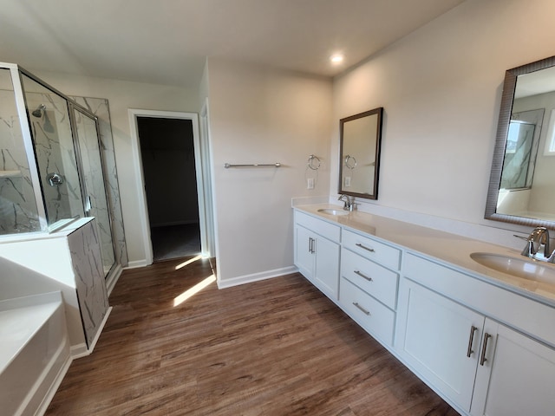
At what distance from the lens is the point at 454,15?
5.21 feet

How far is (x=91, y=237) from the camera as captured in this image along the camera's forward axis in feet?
6.59

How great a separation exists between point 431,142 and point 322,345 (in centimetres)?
179

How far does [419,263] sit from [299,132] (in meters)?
1.92

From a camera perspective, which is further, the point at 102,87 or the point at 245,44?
the point at 102,87

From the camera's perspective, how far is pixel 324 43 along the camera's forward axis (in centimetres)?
203

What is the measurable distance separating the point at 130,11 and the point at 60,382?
2.51m

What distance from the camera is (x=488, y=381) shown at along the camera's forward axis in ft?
3.59

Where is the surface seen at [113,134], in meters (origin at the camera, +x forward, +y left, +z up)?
(2.91, 2.06, 0.92)

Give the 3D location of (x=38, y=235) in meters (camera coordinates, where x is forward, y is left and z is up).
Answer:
(1.56, 1.60, -0.18)

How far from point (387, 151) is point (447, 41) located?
2.81ft

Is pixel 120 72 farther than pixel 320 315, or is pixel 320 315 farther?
pixel 120 72

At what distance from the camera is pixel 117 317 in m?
2.15

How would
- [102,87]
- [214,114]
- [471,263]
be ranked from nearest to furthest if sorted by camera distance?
1. [471,263]
2. [214,114]
3. [102,87]

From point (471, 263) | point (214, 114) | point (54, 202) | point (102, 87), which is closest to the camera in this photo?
point (471, 263)

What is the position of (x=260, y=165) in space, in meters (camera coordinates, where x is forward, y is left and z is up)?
(2.58, 0.19, 0.48)

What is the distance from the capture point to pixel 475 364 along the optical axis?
3.74 ft

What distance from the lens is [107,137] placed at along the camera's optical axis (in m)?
2.89

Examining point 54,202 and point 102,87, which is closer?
point 54,202

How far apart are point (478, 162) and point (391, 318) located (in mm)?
1196

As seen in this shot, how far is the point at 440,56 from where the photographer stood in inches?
66.9

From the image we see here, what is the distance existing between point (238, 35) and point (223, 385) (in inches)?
101

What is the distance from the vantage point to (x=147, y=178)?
5137 millimetres
